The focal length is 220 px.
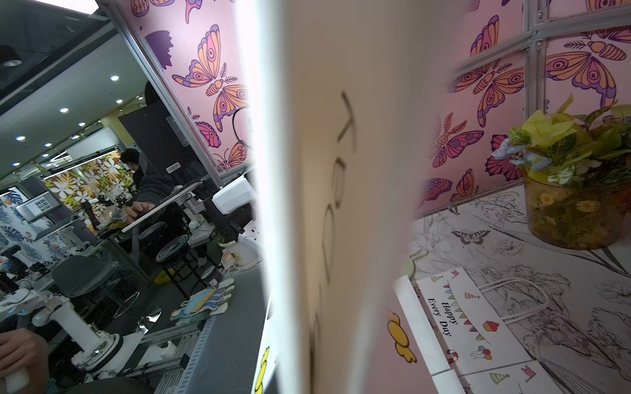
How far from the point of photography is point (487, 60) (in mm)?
626

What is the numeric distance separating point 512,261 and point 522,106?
47.0 cm

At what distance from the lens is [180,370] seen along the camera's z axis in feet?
0.271

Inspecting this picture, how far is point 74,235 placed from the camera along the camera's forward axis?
2.468 metres

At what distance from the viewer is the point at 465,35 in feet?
1.909

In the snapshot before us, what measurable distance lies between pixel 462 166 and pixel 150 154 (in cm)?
111.7

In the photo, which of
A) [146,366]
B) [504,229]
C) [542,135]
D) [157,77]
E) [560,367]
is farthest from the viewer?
[157,77]

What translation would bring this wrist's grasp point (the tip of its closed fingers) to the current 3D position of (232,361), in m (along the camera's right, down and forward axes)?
(-0.221, 0.399, 0.538)

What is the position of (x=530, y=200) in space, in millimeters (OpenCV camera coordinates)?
(534, 16, 536)

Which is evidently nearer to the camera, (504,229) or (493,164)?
(504,229)

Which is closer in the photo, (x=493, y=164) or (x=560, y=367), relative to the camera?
(x=560, y=367)

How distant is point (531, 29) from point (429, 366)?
2.649 feet

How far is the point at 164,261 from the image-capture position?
184.4cm

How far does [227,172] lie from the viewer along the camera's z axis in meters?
0.805

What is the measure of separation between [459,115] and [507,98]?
13.9 centimetres

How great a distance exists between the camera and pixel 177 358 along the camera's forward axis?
0.261 feet

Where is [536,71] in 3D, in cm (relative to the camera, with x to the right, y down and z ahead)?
(63.9, -32.0, 62.4)

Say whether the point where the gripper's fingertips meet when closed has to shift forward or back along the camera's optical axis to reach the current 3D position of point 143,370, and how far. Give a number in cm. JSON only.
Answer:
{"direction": "back", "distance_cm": 3.1}

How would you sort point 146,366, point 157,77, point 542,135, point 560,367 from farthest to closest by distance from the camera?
point 157,77 > point 542,135 > point 560,367 > point 146,366

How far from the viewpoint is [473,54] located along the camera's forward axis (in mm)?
635

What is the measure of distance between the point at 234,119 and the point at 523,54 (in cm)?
87.7

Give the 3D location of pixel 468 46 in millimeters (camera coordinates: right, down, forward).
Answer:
(451, -388, 628)

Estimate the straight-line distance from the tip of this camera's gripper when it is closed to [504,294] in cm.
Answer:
59.8

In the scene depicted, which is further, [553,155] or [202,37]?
[202,37]

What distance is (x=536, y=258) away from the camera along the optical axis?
515mm

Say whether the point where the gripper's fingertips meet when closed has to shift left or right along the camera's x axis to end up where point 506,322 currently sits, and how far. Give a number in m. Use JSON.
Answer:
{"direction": "right", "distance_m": 0.395}

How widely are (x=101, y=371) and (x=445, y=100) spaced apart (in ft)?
4.567
